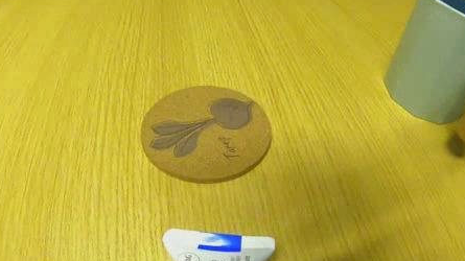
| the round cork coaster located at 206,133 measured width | 9cm |
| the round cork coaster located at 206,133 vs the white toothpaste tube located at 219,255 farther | the round cork coaster |
